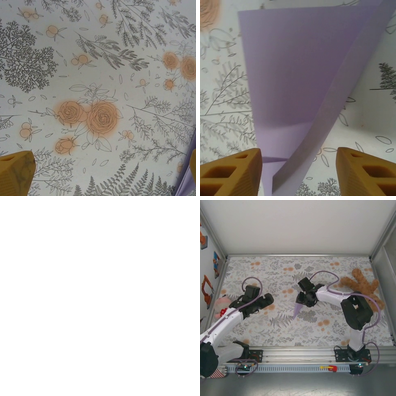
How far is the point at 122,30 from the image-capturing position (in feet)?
0.724

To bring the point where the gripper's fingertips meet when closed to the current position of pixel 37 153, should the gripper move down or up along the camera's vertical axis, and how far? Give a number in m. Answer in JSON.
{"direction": "down", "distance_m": 0.026}

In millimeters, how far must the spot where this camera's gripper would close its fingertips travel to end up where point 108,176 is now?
131

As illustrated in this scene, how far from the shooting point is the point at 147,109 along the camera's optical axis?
0.228 metres

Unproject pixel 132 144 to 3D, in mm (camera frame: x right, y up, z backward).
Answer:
(48, -65, -219)

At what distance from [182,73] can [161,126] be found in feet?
0.311

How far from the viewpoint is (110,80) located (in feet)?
0.696

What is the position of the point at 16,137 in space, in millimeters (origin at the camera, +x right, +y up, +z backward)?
(-86, -42, -175)

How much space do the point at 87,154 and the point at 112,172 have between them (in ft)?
0.140

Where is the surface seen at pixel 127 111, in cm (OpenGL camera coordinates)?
(4.0, -1.8, -21.8)

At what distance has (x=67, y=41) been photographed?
19.6cm

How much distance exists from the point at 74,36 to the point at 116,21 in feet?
0.213

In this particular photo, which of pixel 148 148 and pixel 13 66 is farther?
pixel 148 148

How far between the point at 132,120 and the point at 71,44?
128 millimetres

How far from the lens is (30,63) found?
0.182 m

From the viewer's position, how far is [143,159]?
0.732 feet

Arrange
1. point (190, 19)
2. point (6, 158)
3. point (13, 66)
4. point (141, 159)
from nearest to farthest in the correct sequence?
1. point (6, 158)
2. point (13, 66)
3. point (141, 159)
4. point (190, 19)

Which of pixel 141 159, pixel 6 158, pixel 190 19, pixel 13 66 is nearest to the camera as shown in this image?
pixel 6 158

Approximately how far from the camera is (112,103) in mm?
212

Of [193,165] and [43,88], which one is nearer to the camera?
[193,165]

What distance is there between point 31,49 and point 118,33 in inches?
4.48

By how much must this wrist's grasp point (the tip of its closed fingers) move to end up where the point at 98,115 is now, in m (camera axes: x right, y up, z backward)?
(-0.008, 0.013, -0.112)

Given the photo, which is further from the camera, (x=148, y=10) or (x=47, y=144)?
(x=148, y=10)

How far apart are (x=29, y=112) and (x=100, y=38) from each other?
12.5cm

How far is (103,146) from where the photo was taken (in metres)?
0.206

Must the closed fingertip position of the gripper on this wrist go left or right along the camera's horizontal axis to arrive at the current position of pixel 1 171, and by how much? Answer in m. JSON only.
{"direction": "left", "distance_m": 0.050}

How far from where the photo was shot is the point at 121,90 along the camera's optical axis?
21.7 cm
